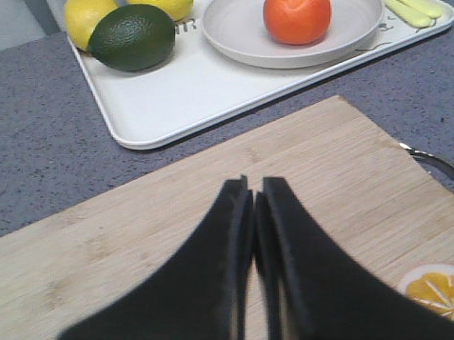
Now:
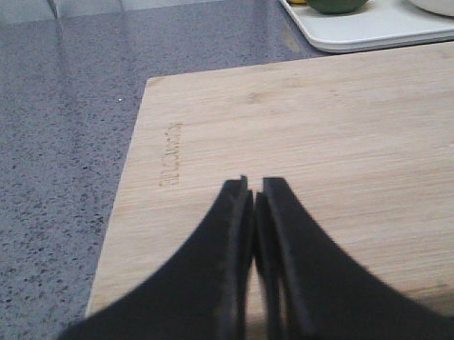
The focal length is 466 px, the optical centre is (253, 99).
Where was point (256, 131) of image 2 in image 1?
out of view
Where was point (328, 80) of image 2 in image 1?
[139, 234]
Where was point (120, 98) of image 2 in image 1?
out of view
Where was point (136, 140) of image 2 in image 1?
out of view
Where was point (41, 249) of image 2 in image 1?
out of view
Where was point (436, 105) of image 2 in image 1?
hidden
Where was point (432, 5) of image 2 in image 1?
[237, 56]
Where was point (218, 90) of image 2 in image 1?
[8, 287]
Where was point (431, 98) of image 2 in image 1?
hidden
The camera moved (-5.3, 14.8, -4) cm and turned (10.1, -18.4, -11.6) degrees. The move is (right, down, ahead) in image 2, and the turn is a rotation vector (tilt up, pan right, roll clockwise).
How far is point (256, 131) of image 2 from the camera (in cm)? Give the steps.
Same point in image 1: out of view, so can't triangulate
Depth ≈ 27.7 cm
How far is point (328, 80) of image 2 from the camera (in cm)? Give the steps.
Same point in image 1: (139, 234)
Lens distortion: small
Corrected for the turn = (139, 234) rotated by (-10.1, 18.4, 11.6) degrees = (254, 310)
Disparity in y = 310 - 80 = 230 px
Pixels from centre = 310 - 99 = 211 px
Depth = (focal length · move down - pixels from centre · move ahead) / disparity = (466 · 14.8 - 211 · (-4)) / 230 = (6896.8 - (-844)) / 230 = 7740.8 / 230 = 33.7 cm
